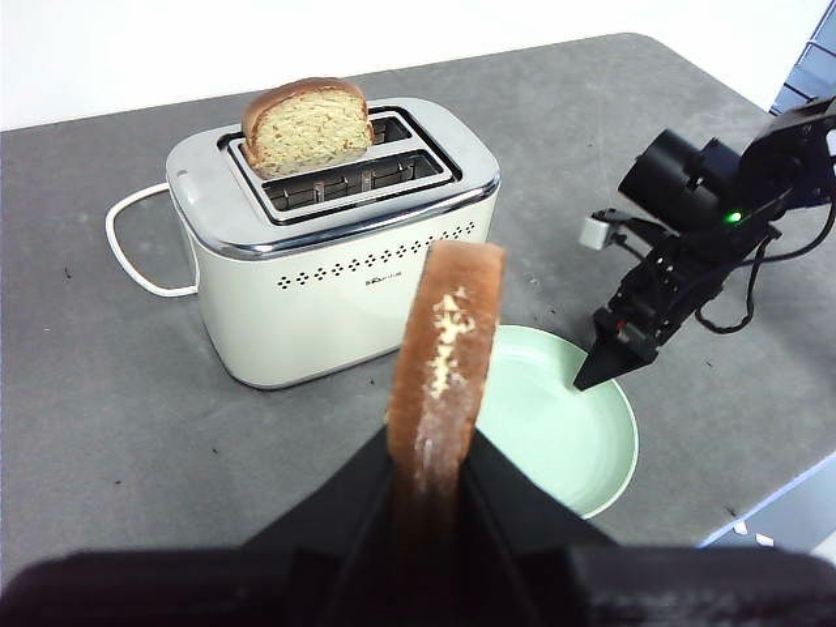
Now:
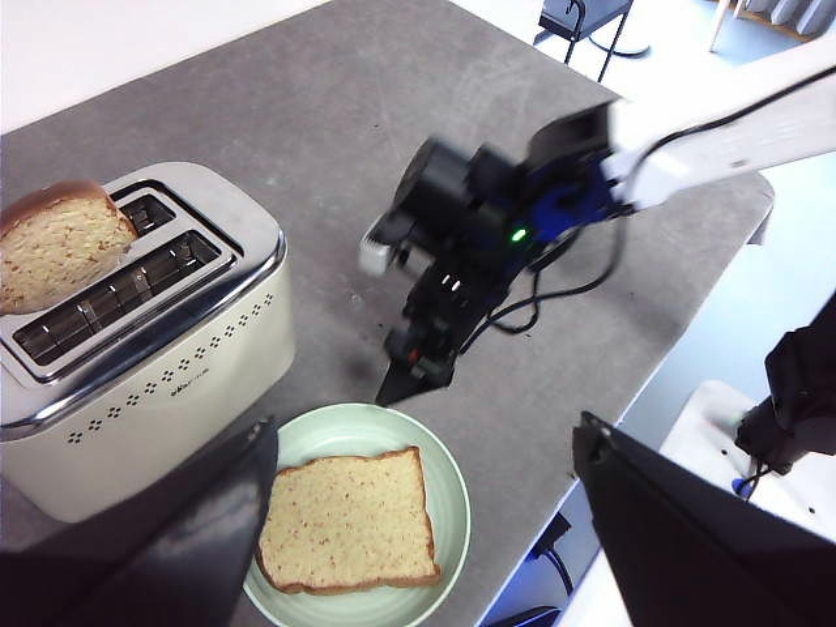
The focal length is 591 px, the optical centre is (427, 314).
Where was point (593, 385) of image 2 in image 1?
[775, 433]
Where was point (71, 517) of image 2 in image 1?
[242, 375]
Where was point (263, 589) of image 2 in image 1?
hidden
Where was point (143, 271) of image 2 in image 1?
[372, 175]
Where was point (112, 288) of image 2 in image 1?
[345, 180]
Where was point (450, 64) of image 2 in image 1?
[675, 110]
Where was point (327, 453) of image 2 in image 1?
hidden
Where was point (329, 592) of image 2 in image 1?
hidden
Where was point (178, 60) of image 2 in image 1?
[424, 63]
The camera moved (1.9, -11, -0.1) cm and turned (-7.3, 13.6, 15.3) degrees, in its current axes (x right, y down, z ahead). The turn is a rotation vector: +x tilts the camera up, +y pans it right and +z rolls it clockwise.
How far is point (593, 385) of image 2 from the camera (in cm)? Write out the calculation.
Match in image 1: (775, 433)
Lens distortion: small
Without the rotation = (775, 433) rotated by (7.3, -13.6, -15.3) degrees = (613, 281)
Parallax in y = 281 - 385 = -104 px
Pixels from centre = 281 - 314 = -33 px
Depth = (focal length · move down - pixels from centre · move ahead) / parallax = (591 · (-11) - (-33) · (-0.1)) / (-104) = (-6501 - 3.3) / (-104) = -6504.3 / (-104) = 62.5 cm
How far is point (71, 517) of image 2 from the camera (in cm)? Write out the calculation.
Match in image 1: (242, 375)
Lens distortion: small
Without the rotation = (242, 375) rotated by (7.3, -13.6, -15.3) degrees = (93, 374)
Parallax in y = 374 - 517 = -143 px
Pixels from centre = 374 - 314 = 60 px
Depth = (focal length · move down - pixels from centre · move ahead) / parallax = (591 · (-11) - 60 · (-0.1)) / (-143) = (-6501 - (-6)) / (-143) = -6495 / (-143) = 45.4 cm
